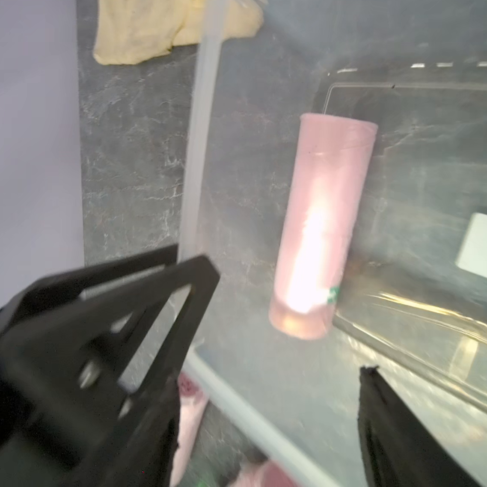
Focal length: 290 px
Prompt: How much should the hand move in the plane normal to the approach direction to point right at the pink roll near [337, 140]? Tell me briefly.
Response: Shift 3.5 centimeters right and 5.9 centimeters up.

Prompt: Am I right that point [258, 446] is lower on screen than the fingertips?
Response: Yes.

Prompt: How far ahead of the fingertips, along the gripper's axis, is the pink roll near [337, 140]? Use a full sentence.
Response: Ignoring sideways offset, the pink roll near [337, 140] is ahead of the fingertips along the gripper's pointing direction by 8.5 centimeters.

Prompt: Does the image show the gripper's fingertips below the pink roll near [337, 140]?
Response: Yes.

